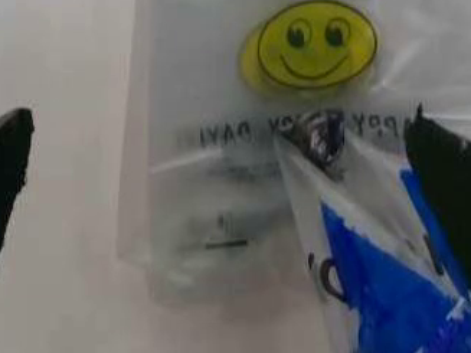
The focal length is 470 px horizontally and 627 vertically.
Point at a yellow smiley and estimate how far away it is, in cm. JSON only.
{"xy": [313, 46], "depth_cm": 42.0}
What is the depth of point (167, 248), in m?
0.42
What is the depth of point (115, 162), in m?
0.45
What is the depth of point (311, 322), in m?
0.54
